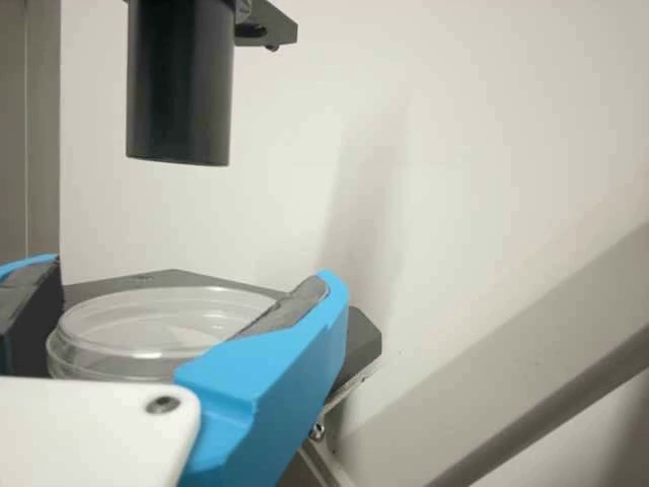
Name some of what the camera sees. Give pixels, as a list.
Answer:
- stage [152, 280]
- dish [141, 330]

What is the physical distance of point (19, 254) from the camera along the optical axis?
0.798 feet

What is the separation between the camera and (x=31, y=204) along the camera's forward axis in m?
0.249

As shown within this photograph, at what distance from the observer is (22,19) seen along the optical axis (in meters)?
0.242

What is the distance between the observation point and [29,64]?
247 mm

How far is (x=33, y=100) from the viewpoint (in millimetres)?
249

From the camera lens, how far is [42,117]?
0.253 meters
